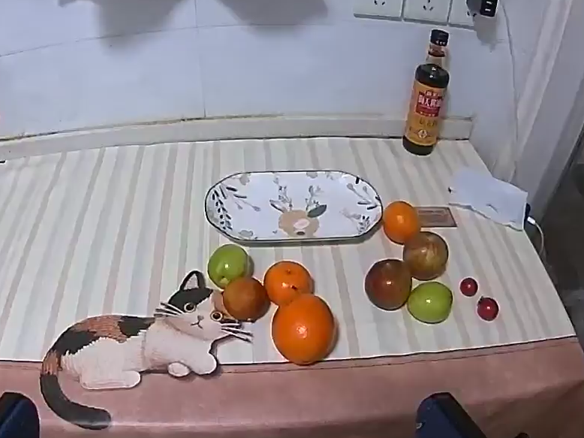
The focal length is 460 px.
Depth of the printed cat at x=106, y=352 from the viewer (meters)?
About 0.56 meters.
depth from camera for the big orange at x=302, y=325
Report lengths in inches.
About 20 inches.
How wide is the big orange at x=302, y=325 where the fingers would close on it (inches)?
About 3 inches.
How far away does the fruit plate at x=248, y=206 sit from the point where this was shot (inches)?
About 28 inches.
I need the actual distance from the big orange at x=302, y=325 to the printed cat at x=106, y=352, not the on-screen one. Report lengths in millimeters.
About 247 millimeters.
